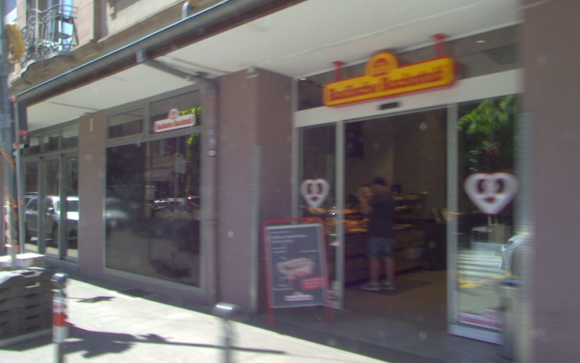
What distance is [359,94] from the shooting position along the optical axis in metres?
5.17

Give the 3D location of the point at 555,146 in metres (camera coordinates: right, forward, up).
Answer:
(1.94, 3.52, 0.24)

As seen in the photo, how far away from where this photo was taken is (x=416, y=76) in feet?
15.5

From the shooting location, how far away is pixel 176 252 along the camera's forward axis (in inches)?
259

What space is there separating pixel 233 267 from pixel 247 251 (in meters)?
0.26

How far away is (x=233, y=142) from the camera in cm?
584

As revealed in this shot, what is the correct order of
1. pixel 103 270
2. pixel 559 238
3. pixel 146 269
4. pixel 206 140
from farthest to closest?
1. pixel 103 270
2. pixel 146 269
3. pixel 206 140
4. pixel 559 238

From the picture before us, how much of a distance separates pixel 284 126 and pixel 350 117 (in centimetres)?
109

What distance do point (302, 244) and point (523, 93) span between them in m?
2.73

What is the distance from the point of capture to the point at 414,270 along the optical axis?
8845 mm

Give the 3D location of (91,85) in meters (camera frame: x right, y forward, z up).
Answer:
(-2.87, 6.38, 1.33)

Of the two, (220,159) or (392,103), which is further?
(220,159)

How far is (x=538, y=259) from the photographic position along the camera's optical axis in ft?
11.6

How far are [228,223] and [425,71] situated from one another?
9.43 ft

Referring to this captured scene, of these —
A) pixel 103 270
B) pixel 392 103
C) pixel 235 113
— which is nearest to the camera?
pixel 392 103

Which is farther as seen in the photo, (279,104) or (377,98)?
(279,104)

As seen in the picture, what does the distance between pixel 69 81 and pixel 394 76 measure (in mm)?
4608

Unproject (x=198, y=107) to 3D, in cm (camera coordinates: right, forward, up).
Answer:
(-125, 611, 96)

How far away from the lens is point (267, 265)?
527 cm

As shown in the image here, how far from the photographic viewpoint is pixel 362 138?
487 inches

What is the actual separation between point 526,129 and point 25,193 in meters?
11.1

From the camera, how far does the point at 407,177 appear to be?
9.26 m

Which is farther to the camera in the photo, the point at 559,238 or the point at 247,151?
the point at 247,151
